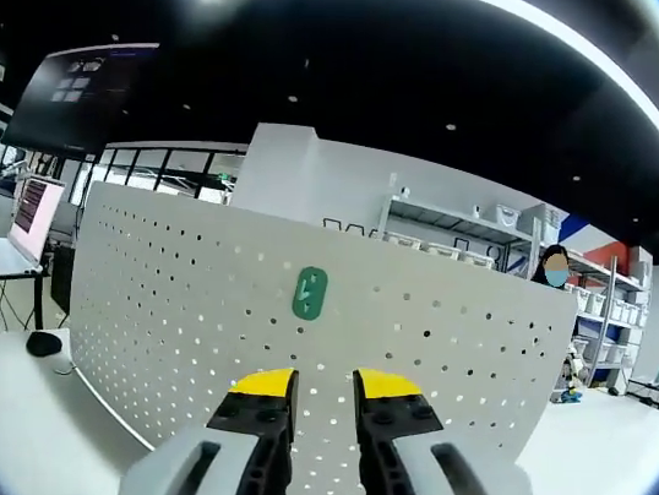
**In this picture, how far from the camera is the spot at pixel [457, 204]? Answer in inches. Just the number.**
102.3

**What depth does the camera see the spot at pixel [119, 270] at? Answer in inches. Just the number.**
10.4

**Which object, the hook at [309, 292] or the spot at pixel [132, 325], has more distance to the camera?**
spot at pixel [132, 325]

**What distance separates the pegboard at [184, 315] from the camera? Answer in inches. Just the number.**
9.2

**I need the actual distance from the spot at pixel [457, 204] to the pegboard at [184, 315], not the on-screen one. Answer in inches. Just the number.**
113.7

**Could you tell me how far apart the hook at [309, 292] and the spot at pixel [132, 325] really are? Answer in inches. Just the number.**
9.5

